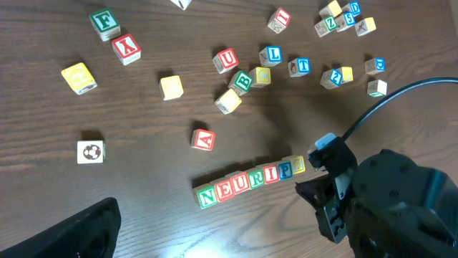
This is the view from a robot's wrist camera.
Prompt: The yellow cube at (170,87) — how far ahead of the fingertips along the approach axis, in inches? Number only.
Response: 11.2

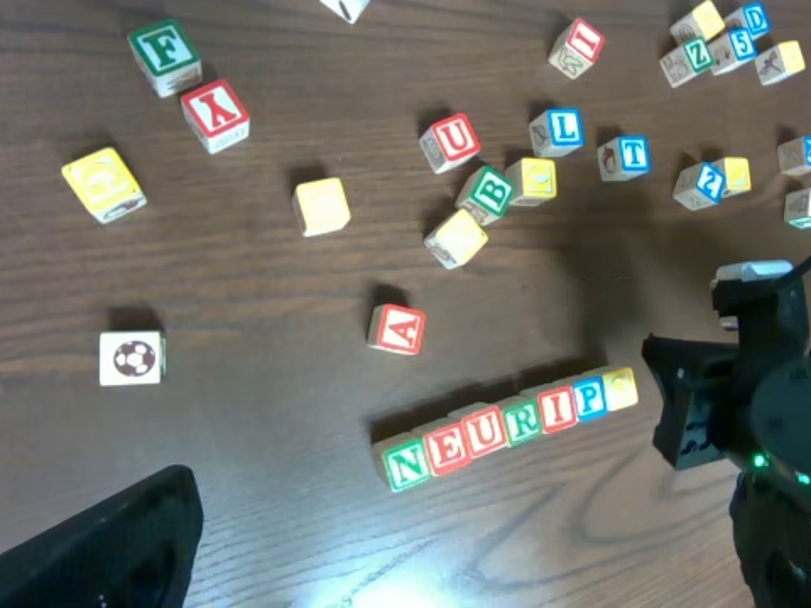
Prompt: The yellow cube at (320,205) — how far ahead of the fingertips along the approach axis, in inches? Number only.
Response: 11.1

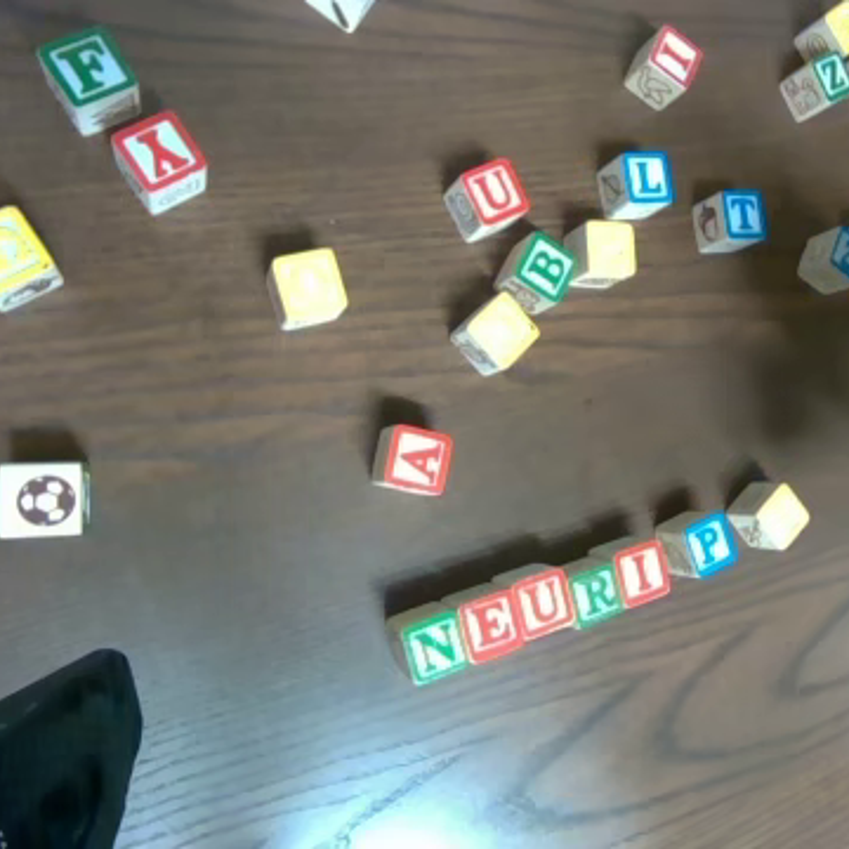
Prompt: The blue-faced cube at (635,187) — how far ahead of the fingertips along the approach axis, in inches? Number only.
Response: 15.0

